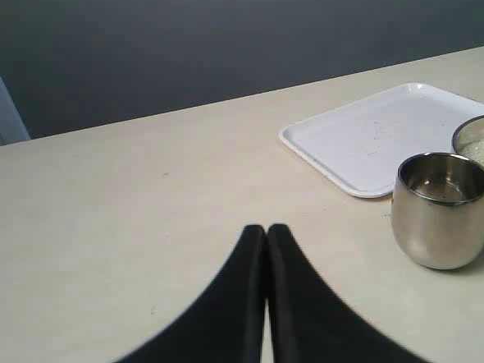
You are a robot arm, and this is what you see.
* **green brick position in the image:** can't see any green brick
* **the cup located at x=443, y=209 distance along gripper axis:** 173 mm
